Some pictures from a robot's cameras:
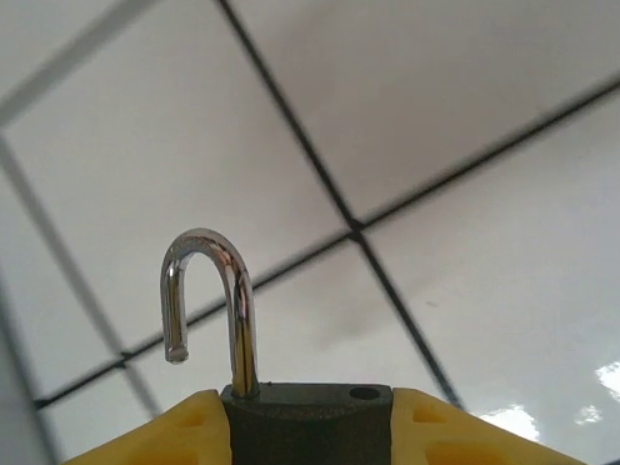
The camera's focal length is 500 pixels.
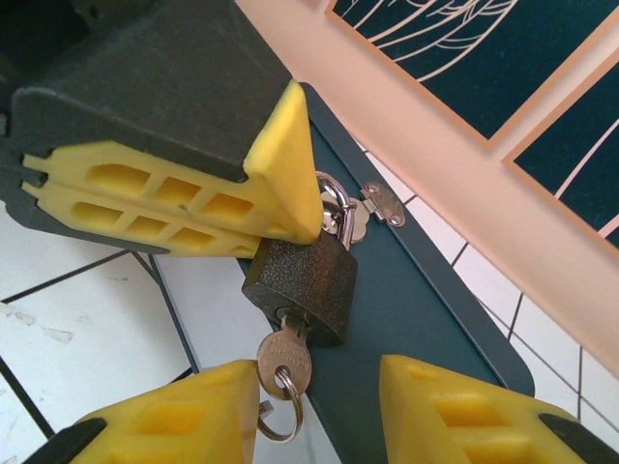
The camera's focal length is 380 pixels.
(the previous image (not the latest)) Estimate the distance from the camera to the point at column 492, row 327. It's about 5.9 in away.
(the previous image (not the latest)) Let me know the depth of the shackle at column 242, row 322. Around 4.0 in.
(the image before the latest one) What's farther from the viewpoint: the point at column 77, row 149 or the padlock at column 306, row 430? The point at column 77, row 149 is more distant.
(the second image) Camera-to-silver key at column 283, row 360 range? It's roughly 3.9 in from the lens.
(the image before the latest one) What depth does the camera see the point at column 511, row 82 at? 5.5 in, roughly.
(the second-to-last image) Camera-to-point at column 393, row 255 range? Around 6.0 in.
